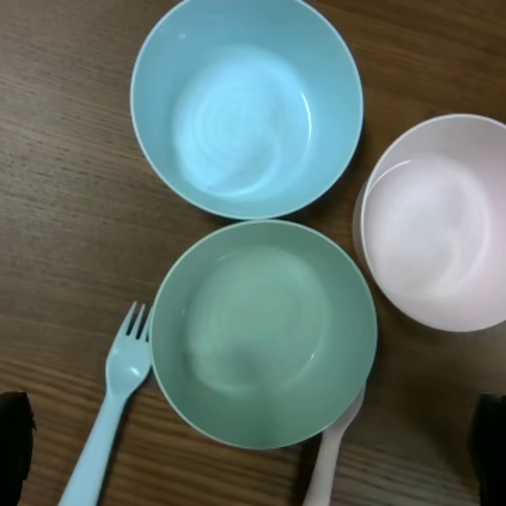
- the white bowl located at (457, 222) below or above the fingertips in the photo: above
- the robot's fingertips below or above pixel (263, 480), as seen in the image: above
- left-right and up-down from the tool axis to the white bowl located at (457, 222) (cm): right: 13.2, down: 3.9
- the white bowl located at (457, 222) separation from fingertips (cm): 24.6
